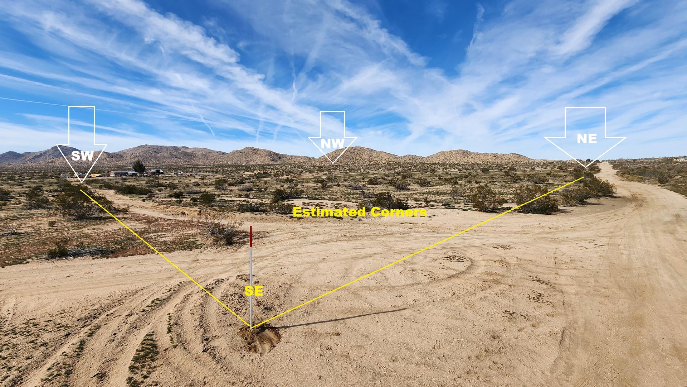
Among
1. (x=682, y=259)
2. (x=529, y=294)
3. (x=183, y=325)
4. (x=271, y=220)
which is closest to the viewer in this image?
(x=183, y=325)

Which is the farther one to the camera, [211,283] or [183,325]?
[211,283]

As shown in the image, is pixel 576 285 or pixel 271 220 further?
pixel 271 220

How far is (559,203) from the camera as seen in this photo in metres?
22.5

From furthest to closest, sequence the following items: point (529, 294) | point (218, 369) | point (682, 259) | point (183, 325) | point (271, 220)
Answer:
point (271, 220)
point (682, 259)
point (529, 294)
point (183, 325)
point (218, 369)

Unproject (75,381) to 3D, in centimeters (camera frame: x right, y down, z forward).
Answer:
(-494, 346, 488)

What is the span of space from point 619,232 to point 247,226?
2030cm

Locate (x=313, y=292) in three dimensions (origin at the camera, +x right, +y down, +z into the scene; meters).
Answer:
(-0.91, 3.00, 8.05)

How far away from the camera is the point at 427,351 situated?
5.66m

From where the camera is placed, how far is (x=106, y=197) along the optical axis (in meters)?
28.5

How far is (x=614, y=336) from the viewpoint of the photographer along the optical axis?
6051 millimetres

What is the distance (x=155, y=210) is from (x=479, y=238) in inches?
935

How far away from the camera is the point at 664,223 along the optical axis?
15188 millimetres

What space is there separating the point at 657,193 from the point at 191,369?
131 feet

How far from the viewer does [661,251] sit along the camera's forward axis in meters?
10.9

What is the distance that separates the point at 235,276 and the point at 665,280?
557 inches

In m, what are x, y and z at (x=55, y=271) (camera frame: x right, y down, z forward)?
(-10.19, 2.75, 9.37)

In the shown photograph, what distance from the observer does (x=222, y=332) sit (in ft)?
20.4

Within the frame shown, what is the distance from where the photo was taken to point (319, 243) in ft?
41.8

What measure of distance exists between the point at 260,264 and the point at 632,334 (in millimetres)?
10773

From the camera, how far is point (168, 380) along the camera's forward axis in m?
4.93

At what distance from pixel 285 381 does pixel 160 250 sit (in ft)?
32.1

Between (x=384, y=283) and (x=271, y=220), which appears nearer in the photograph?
(x=384, y=283)
